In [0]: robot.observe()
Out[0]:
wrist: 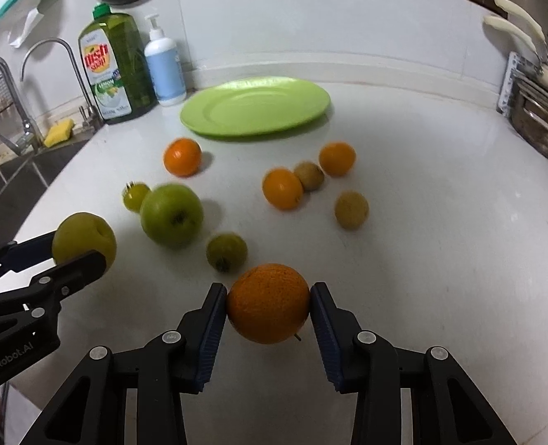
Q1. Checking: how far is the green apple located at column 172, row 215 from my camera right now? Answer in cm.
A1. 16.8 cm

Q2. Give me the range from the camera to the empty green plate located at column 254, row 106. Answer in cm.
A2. 35.6 cm

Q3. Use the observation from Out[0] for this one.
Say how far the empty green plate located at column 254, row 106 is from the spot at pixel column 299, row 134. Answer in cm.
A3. 10.6 cm

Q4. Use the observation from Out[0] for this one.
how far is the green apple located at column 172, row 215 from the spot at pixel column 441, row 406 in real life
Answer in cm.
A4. 17.9 cm

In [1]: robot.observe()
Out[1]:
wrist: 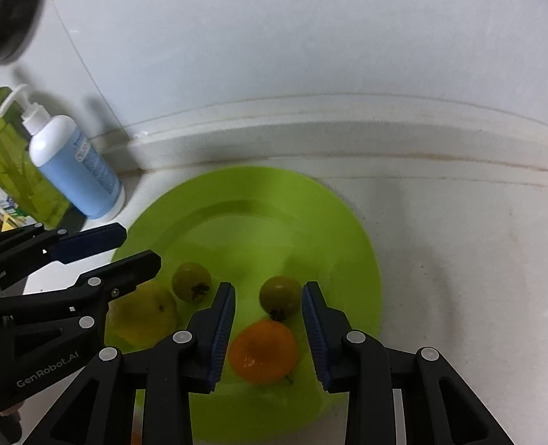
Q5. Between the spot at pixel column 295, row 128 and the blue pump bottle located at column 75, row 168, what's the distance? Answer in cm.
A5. 21.5 cm

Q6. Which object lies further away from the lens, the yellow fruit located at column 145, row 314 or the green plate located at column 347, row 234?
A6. the green plate

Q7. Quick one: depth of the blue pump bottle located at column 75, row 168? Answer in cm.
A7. 18.4 cm

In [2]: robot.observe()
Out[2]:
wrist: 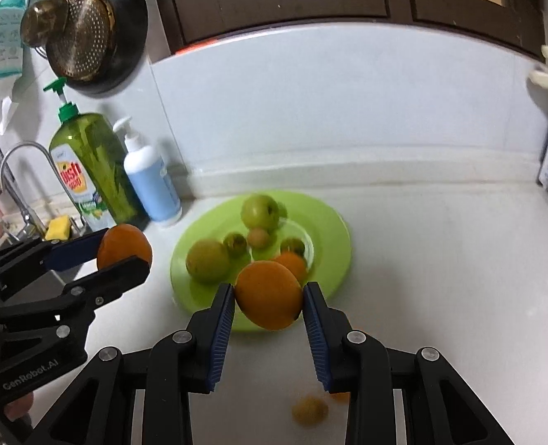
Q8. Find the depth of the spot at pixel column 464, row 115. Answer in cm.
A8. 29.3 cm

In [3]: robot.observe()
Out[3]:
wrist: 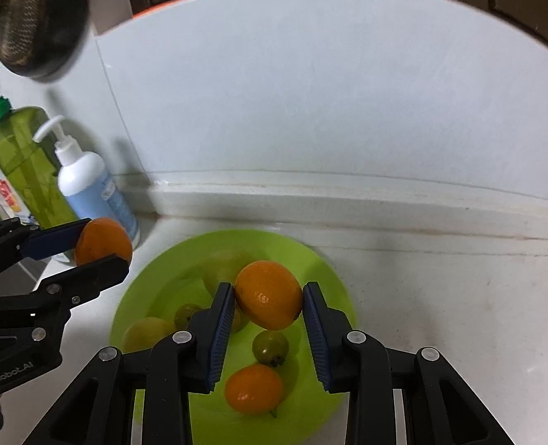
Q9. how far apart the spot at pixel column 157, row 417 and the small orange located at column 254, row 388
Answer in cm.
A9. 11.5 cm

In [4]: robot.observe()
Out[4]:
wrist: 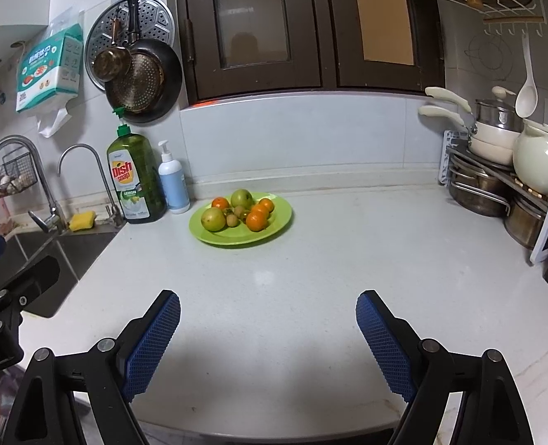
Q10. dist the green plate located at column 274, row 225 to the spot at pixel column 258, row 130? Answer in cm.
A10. 25.8 cm

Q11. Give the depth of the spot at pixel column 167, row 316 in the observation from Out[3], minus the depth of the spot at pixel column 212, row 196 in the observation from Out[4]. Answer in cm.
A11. -46.1 cm

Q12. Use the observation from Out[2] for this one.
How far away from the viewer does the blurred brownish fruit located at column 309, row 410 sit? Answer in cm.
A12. 15.1 cm

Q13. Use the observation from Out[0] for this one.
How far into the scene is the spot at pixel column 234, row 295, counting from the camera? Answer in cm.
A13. 11.0 cm

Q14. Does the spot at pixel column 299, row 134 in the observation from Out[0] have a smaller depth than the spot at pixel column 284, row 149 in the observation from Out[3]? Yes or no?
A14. no

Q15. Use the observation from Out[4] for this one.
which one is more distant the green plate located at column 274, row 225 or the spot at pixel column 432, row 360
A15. the green plate located at column 274, row 225

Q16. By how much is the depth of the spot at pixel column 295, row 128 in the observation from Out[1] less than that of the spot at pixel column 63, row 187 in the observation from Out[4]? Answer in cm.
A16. 44.1 cm

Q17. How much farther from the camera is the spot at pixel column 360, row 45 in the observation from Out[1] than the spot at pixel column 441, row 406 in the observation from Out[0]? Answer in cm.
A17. 11.4 cm

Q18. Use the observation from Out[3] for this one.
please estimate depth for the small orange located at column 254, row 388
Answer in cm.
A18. 13.9 cm

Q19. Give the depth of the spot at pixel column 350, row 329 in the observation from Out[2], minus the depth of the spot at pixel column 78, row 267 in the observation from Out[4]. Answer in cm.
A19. -37.0 cm

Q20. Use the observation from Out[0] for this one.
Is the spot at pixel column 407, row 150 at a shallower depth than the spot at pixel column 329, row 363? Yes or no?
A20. no

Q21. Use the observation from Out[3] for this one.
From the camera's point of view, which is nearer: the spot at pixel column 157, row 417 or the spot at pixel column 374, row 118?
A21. the spot at pixel column 157, row 417

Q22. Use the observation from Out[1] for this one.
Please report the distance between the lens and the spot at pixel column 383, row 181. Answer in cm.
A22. 21.9 cm

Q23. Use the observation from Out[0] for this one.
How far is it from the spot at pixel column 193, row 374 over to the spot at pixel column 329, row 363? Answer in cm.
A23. 4.5 cm

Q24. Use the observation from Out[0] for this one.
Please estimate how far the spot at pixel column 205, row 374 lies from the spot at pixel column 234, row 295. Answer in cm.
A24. 4.4 cm

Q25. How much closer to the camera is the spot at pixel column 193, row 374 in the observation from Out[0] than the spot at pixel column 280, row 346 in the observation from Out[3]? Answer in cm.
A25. 10.7 cm

